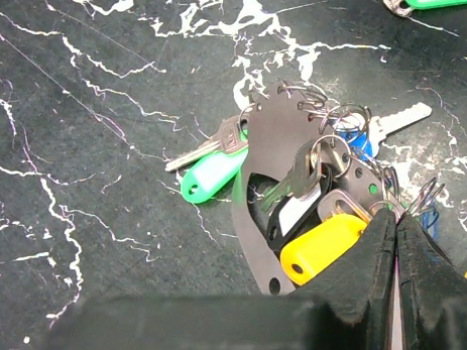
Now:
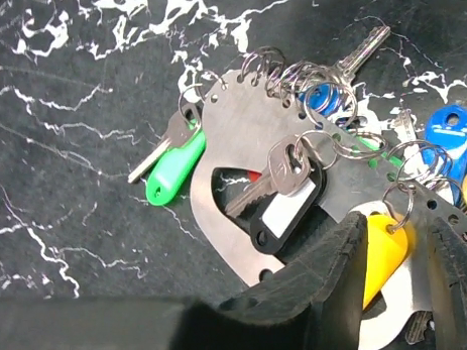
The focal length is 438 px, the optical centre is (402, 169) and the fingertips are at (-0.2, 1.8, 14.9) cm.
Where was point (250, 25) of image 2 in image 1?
[318, 58]
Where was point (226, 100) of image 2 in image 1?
[270, 112]
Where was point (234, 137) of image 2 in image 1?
[274, 150]
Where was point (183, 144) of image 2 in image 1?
[231, 152]
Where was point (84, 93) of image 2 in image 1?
[135, 64]
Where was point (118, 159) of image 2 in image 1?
[154, 141]
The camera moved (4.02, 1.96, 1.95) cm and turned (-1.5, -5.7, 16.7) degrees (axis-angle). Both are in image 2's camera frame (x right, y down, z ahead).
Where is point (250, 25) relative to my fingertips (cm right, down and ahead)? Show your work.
Same point in image 1: (318, 58)
Lens distortion: small
Without the rotation = (318, 58) rotated by (1.5, 5.7, -16.7) degrees = (332, 70)
Parallax in x = 332 - 250 = 82 px
Pixels from centre = 332 - 402 = -70 px
Depth = (focal length * move right - pixels from centre * move ahead) / parallax = (438 * 4.02 - (-70) * 1.95) / 82 = (1760.76 - (-136.5)) / 82 = 1897.26 / 82 = 23.1 cm
Right of the camera = (x - centre x) * depth / focal length = (250 - 402) * 23.1 / 438 = -8.0 cm
Down from the camera = (y - centre y) * depth / focal length = (25 - 169) * 23.1 / 438 = -7.6 cm
Offset = (right, down, depth) - fingertips = (-8.0, -7.6, 23.1) - (-0.2, 1.8, 14.9) = (-7.8, -9.4, 8.2) cm
Between the fingers? no
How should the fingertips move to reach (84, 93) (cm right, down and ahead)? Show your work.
Same point in image 1: (135, 64)
Lens distortion: small
Without the rotation = (135, 64) rotated by (1.5, 5.7, -16.7) degrees = (171, 129)
Parallax in x = 171 - 84 = 87 px
Pixels from centre = 171 - 402 = -231 px
Depth = (focal length * move right - pixels from centre * move ahead) / parallax = (438 * 4.02 - (-231) * 1.95) / 87 = (1760.76 - (-450.45)) / 87 = 2211.21 / 87 = 25.4 cm
Right of the camera ≈ -18.8 cm
Down from the camera ≈ -4.5 cm
Offset = (right, down, depth) - fingertips = (-18.8, -4.5, 25.4) - (-0.2, 1.8, 14.9) = (-18.6, -6.3, 10.5) cm
Between the fingers? no
